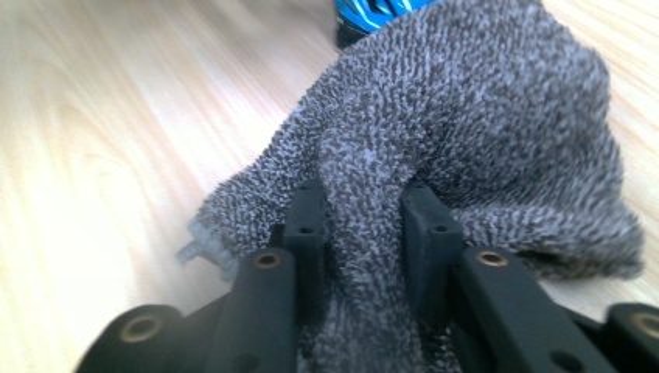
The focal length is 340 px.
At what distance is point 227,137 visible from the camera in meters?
0.152

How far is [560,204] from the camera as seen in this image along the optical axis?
0.092 meters

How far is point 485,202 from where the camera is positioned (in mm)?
94

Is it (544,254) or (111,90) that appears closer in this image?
(544,254)

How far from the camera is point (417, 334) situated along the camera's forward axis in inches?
3.01

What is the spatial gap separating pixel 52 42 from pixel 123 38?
0.046m

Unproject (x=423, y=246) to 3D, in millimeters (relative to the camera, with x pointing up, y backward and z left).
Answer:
(-13, -71, -20)

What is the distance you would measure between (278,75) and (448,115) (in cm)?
9.7

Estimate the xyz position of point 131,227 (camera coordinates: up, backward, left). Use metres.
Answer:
(-0.018, -0.144, 0.084)

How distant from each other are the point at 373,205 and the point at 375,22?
0.250 feet

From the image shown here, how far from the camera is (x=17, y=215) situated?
15.5 centimetres

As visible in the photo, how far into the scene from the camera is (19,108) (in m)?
0.179

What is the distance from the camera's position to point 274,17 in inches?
6.84

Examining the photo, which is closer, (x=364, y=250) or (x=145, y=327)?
(x=145, y=327)

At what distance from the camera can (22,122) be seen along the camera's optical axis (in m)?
0.175

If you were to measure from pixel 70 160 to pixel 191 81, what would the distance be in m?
0.069

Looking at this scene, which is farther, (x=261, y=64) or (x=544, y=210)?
(x=261, y=64)

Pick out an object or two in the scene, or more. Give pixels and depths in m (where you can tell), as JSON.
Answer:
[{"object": "grey cloth", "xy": [482, 125], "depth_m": 0.087}, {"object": "car", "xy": [381, 11]}]
